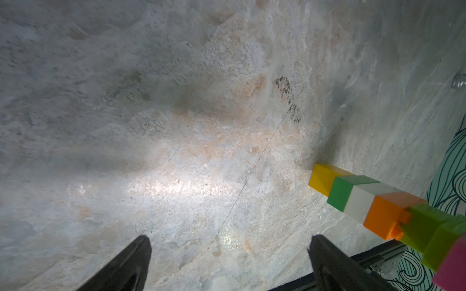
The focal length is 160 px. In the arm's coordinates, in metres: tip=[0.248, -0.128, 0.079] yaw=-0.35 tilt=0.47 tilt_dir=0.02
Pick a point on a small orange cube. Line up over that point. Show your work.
Small orange cube: at (389, 213)
Where the gripper would land: (198, 183)
Offset right in the picture ≈ 0.149 m
Offset up in the picture ≈ -0.019 m
Picture right, in the arm's axes = (cos(yaw), sin(yaw)) = (cos(-0.35), sin(-0.35)) = (0.939, -0.343)
Picture up, in the arm's axes = (-sin(yaw), cos(yaw)) = (0.343, 0.939)
Move = offset right × picture right + offset up × picture up = 0.149 × (0.939, -0.343) + (-0.019) × (0.343, 0.939) = (0.133, -0.069) m
New position = tip + move = (0.248, -0.128) + (0.133, -0.069) = (0.381, -0.197) m
Distance to move = √(0.133² + (-0.069)²) = 0.150 m
Lined up already (within 0.02 m)? 0.150 ≥ 0.02, so no
